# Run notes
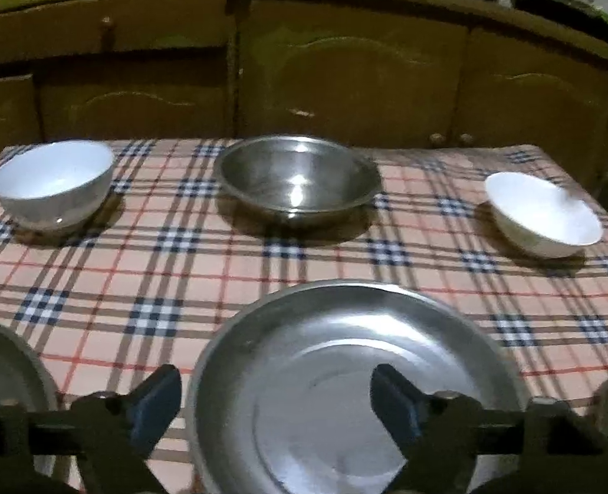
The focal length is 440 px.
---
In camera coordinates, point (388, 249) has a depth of 425 millimetres.
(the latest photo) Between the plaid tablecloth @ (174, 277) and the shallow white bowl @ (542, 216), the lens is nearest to the plaid tablecloth.
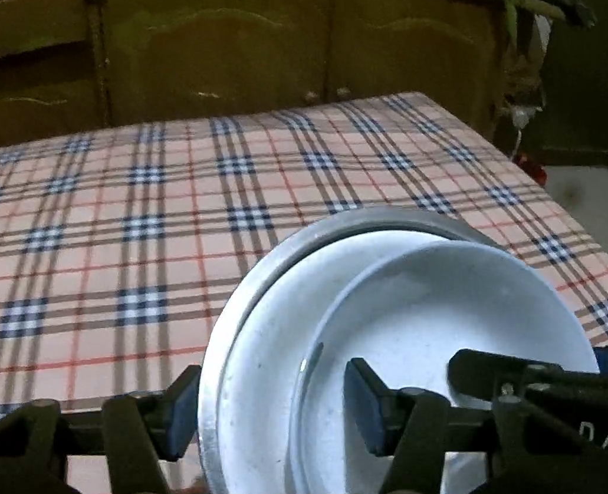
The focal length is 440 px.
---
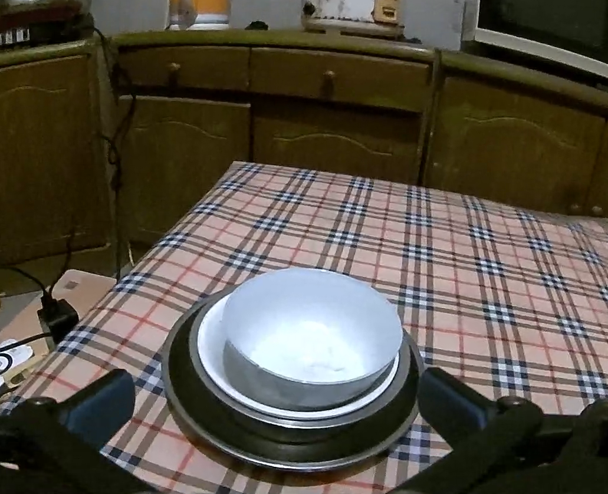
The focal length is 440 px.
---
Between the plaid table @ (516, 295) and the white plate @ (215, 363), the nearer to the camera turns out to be the white plate.
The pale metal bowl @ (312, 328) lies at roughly 348 millimetres from the camera.
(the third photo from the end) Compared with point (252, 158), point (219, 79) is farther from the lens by 215 millimetres.
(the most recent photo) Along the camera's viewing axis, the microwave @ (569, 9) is 716 millimetres out.
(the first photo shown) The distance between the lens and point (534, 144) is 742 millimetres.
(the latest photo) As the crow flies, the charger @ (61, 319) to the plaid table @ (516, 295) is 535 millimetres.
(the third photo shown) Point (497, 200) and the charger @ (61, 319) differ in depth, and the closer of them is the charger @ (61, 319).
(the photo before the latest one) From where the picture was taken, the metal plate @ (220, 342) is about 140 millimetres away.
